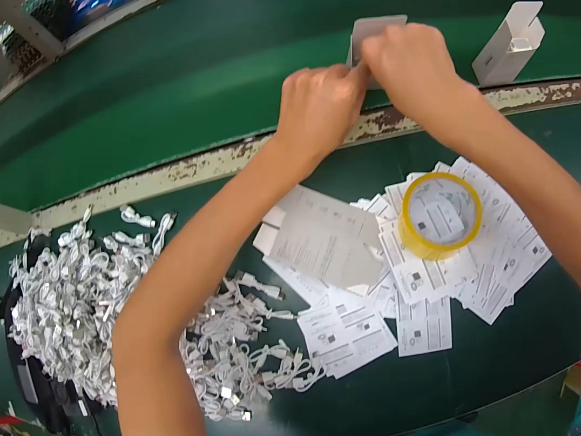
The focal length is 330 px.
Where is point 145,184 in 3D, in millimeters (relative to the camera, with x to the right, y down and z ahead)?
(-223, -48, 474)

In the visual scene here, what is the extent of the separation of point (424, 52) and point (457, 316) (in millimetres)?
315

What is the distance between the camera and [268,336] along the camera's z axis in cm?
40.8

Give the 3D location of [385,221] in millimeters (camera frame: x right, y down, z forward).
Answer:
(117, 5, 397)

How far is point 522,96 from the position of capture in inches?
15.43

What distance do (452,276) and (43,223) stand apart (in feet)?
2.23

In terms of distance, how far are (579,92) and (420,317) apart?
1.522 ft

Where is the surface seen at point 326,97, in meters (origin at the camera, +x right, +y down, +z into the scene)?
(0.034, -0.118, 0.308)

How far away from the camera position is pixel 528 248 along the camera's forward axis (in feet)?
1.17

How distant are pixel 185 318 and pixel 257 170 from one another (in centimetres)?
16.2

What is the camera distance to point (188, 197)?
1.529 feet

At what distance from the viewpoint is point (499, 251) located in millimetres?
359

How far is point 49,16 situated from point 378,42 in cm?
76.8

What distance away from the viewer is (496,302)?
0.36 meters

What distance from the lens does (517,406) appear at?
879mm

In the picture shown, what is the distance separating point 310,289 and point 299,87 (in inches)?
9.41

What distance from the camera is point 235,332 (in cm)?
40.1

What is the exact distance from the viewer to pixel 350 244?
399 millimetres
